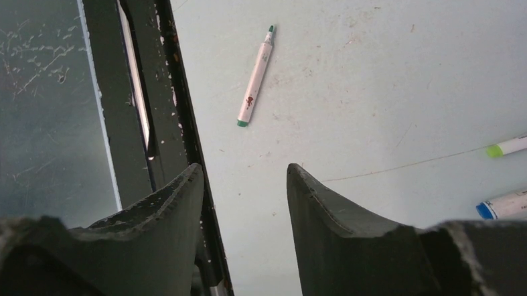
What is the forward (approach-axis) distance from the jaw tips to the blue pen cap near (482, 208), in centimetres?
Around 2.3 cm to go.
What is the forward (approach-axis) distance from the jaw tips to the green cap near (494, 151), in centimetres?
Around 5.8 cm to go.
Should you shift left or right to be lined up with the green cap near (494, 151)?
Right.
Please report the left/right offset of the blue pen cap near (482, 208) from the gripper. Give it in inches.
Estimate: 7.8 in right.
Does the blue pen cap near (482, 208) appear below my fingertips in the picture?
Yes.
